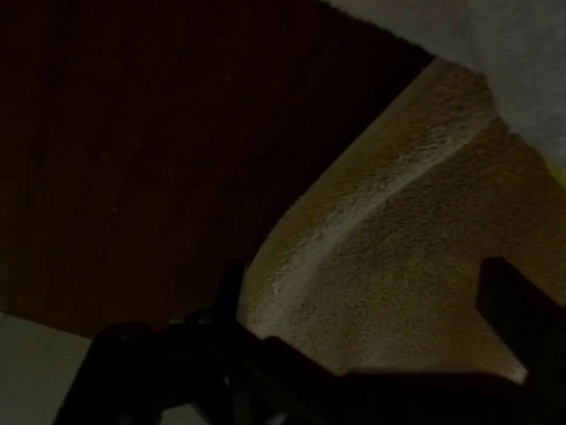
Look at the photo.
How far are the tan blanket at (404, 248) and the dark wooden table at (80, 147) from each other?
0.214 m.
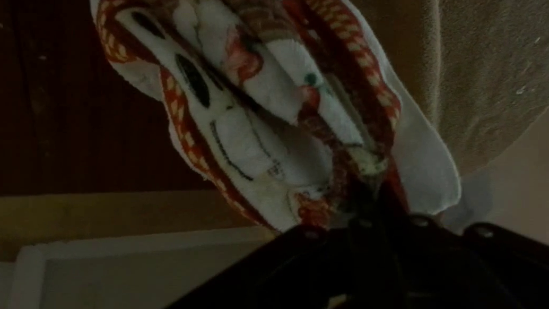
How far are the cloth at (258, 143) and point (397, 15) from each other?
0.359 m.
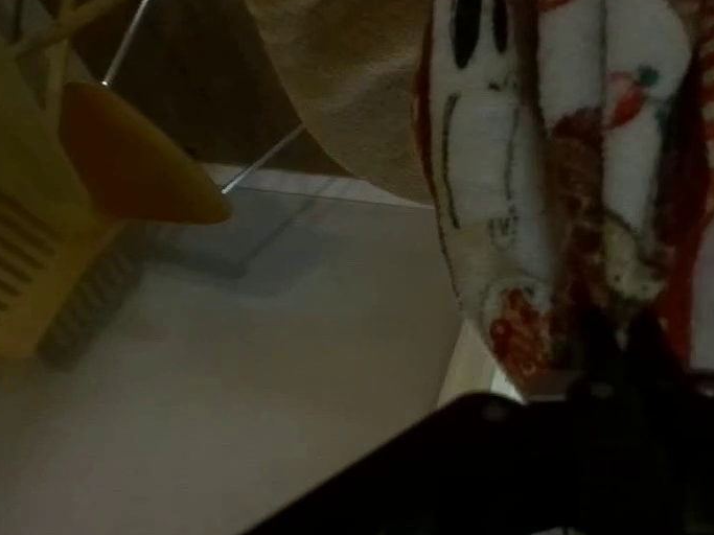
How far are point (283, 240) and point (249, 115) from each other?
0.386 m.
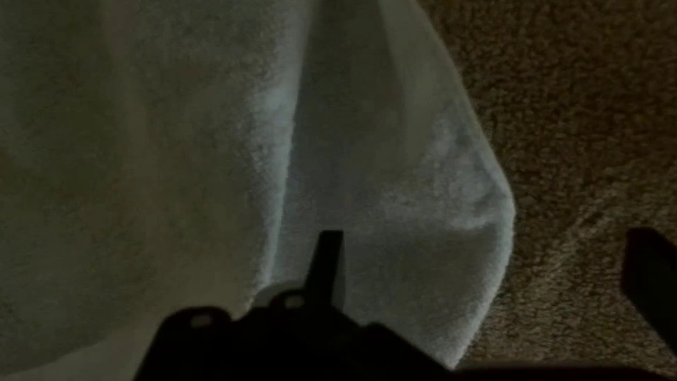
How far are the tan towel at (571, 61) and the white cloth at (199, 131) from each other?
0.131 m.
